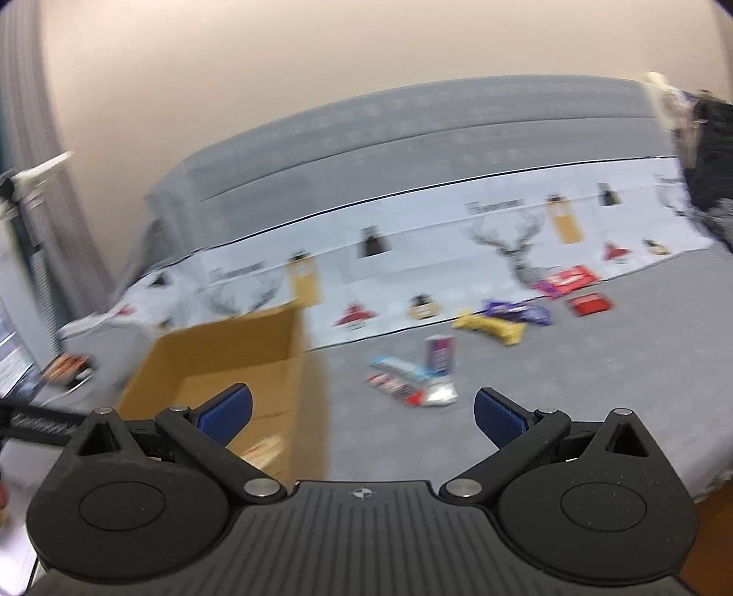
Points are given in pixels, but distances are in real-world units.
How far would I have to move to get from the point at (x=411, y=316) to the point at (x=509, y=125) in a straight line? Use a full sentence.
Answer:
Going straight from the point at (x=411, y=316) to the point at (x=509, y=125) covers 513 millimetres.
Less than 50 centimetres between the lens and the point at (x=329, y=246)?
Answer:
no
